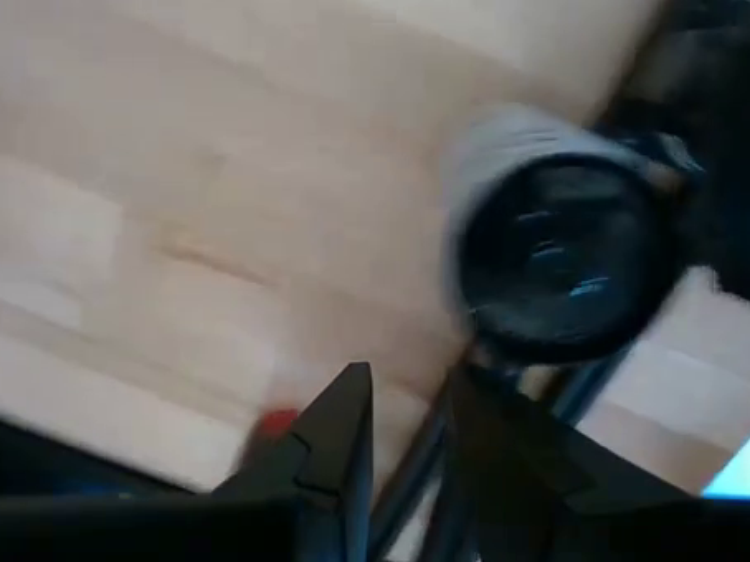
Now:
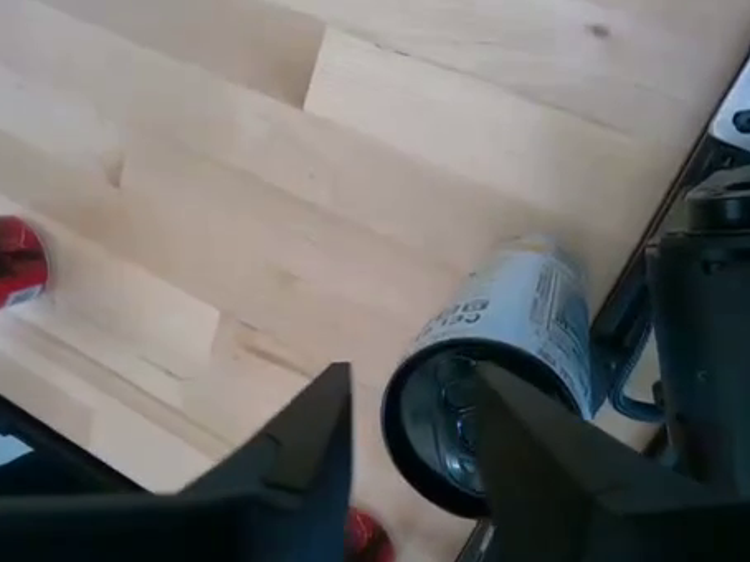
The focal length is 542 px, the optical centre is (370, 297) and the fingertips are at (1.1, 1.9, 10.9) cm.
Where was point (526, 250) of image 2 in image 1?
[513, 104]
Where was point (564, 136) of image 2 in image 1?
out of view
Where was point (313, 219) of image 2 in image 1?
[236, 83]
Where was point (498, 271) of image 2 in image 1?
[500, 120]
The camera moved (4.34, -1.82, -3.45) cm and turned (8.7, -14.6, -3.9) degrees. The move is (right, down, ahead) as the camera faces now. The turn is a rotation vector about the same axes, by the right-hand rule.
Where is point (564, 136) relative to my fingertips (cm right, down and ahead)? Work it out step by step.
Match in image 1: out of view, so can't triangulate
Estimated depth ≈ 25.2 cm
Right of the camera = (x - centre x) * depth / focal length = (564 - 370) * 25.2 / 542 = 9.0 cm
Down from the camera = (y - centre y) * depth / focal length = (136 - 297) * 25.2 / 542 = -7.5 cm
Offset = (right, down, depth) - fingertips = (9.0, -7.5, 25.2) - (1.1, 1.9, 10.9) = (7.9, -9.4, 14.3) cm
Between the fingers? no
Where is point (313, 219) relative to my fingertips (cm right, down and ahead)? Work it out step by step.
Match in image 1: (236, 83)
Lens distortion: small
Corrected for the turn = (236, 83) rotated by (-8.7, 14.6, 3.9) degrees = (391, 174)
Disparity in x = 391 - 313 = 78 px
Pixels from centre = 391 - 370 = 21 px
Depth = (focal length * move right - pixels from centre * move ahead) / disparity = (542 * 4.34 - 21 * (-3.45)) / 78 = (2352.28 - (-72.45)) / 78 = 2424.73 / 78 = 31.1 cm
Right of the camera = (x - centre x) * depth / focal length = (313 - 370) * 31.1 / 542 = -3.3 cm
Down from the camera = (y - centre y) * depth / focal length = (219 - 297) * 31.1 / 542 = -4.5 cm
Offset = (right, down, depth) - fingertips = (-3.3, -4.5, 31.1) - (1.1, 1.9, 10.9) = (-4.4, -6.4, 20.2) cm
Between the fingers? no
